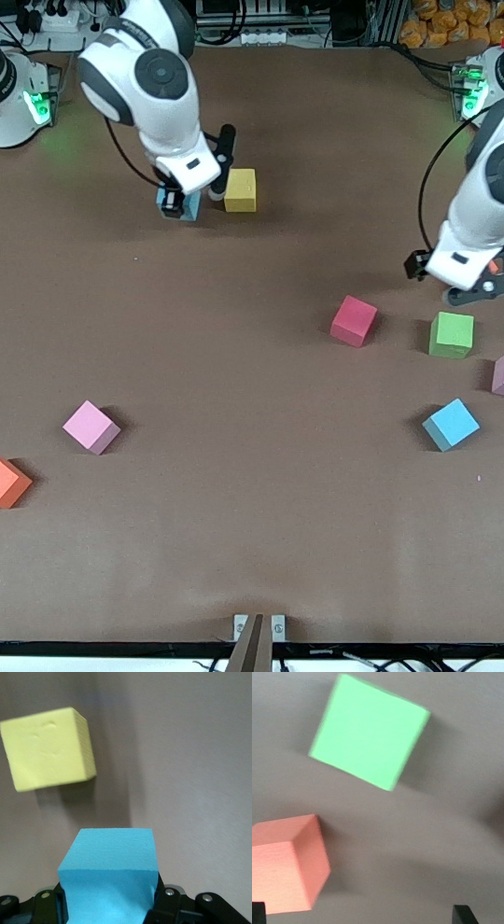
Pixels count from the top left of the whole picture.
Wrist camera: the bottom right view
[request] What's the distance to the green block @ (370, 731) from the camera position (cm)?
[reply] I'd estimate 20.6 cm.
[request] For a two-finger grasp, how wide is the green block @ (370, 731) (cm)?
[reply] About 6.2 cm across.
